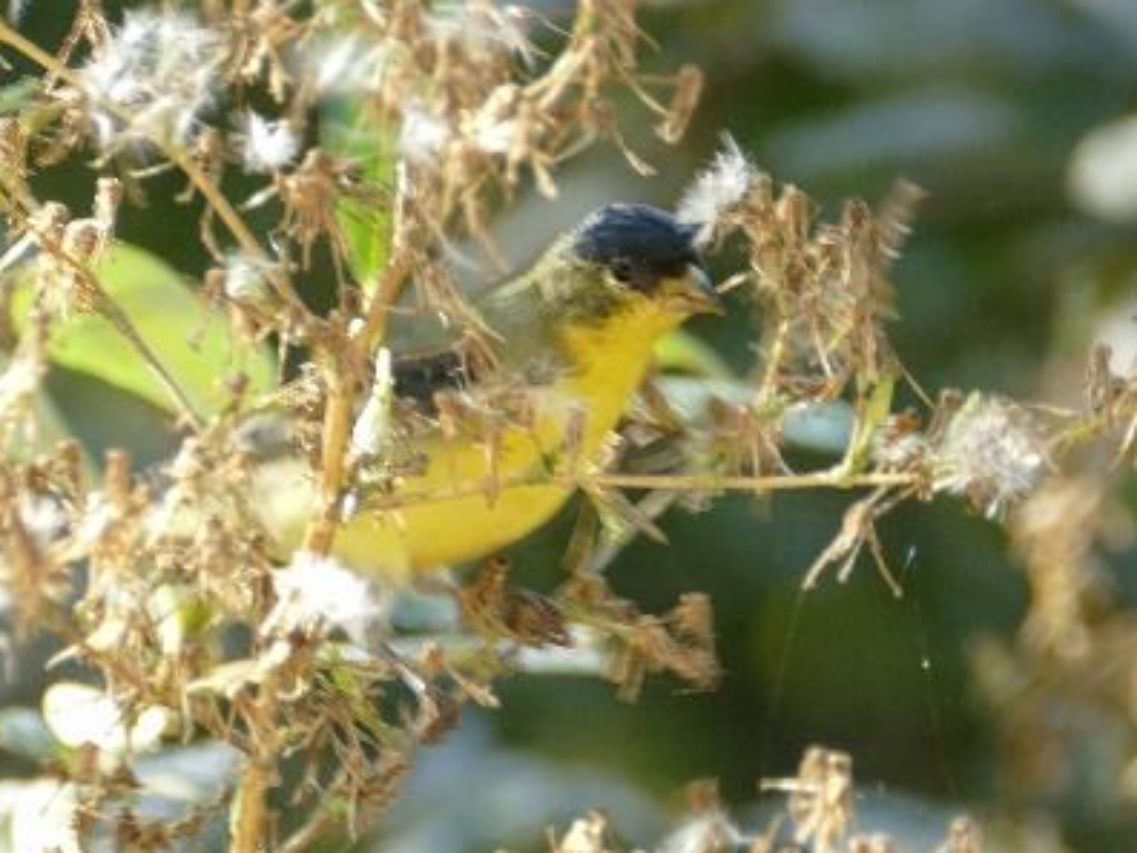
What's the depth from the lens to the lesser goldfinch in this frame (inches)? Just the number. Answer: 29.0
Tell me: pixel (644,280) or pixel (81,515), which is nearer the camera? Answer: pixel (81,515)
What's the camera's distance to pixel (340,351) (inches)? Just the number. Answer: 27.5
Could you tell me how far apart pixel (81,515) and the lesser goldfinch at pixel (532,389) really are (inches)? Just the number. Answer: 2.7
